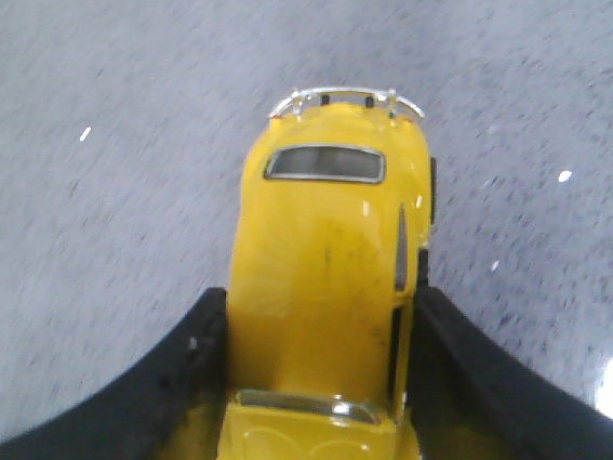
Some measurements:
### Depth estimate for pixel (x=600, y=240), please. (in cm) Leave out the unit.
22.7

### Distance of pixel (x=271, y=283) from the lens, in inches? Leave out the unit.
4.0

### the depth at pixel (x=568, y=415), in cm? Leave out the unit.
6.7

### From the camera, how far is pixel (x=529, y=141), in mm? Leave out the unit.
240

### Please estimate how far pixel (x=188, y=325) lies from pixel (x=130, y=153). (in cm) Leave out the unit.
22.8

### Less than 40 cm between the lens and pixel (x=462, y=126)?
yep

